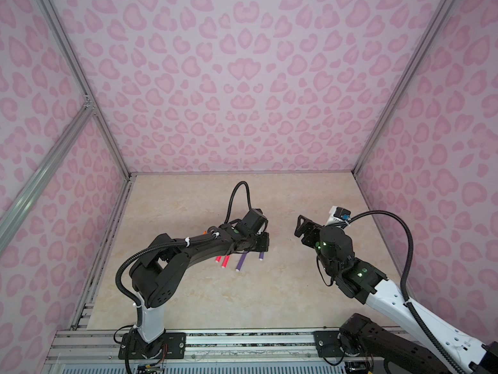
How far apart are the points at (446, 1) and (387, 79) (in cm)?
24.3
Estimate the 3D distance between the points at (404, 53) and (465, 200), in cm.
53.0
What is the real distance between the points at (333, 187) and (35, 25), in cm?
127.2
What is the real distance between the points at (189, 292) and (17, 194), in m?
0.590
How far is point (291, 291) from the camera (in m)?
0.859
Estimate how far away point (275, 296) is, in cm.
85.0
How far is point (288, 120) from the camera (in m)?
1.044
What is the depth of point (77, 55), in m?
0.834
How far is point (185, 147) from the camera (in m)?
1.151
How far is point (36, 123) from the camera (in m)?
0.711
